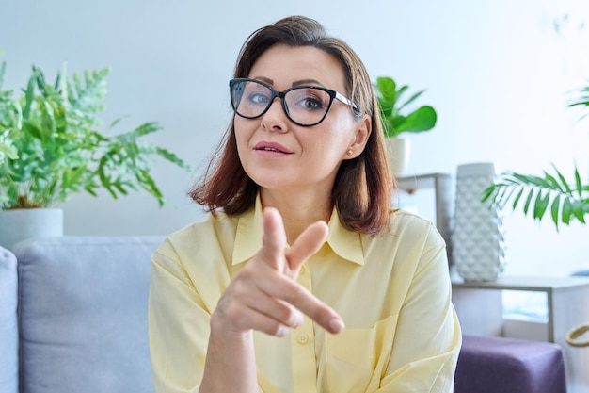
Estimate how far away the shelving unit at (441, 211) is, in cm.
231.1
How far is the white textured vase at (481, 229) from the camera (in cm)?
221.1
